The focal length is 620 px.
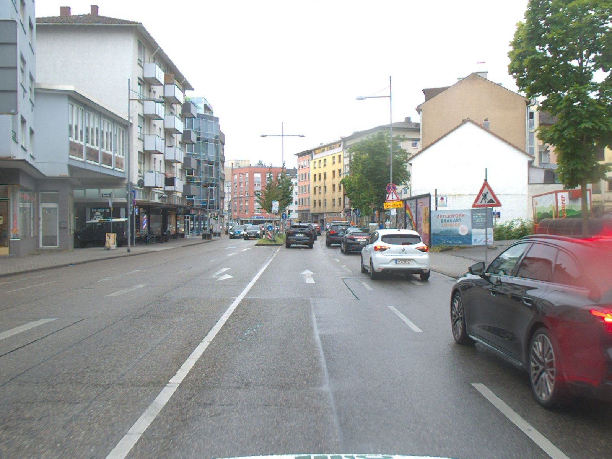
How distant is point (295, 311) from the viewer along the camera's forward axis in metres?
11.2

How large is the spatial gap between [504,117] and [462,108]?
4.22m

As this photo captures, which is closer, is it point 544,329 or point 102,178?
point 544,329

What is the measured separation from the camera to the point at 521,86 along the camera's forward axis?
1247cm

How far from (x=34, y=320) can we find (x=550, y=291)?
7.95m

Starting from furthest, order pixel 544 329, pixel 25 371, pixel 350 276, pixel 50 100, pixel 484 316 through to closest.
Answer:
pixel 50 100 > pixel 350 276 > pixel 484 316 > pixel 25 371 > pixel 544 329

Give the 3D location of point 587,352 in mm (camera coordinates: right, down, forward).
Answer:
(2142, 894, 4689)

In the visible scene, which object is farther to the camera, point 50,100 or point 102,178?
point 102,178

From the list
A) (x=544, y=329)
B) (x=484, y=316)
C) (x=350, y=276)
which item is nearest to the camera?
(x=544, y=329)

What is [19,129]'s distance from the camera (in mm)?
27604

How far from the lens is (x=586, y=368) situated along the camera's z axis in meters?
4.72

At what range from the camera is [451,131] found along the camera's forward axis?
55787mm

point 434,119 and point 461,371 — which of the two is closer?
point 461,371

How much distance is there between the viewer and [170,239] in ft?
187

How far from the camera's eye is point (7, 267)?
80.1 feet

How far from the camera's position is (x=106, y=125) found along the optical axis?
140ft

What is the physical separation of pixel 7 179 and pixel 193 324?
22.0 m

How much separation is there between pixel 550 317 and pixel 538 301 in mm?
363

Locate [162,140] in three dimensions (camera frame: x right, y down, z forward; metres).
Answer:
(-12.13, -7.14, 52.28)

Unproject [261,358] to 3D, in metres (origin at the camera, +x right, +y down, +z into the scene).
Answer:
(-0.51, 1.42, 7.10)

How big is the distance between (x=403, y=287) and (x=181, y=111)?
175ft

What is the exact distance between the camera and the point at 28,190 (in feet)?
100

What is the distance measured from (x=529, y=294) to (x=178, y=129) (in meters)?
55.7
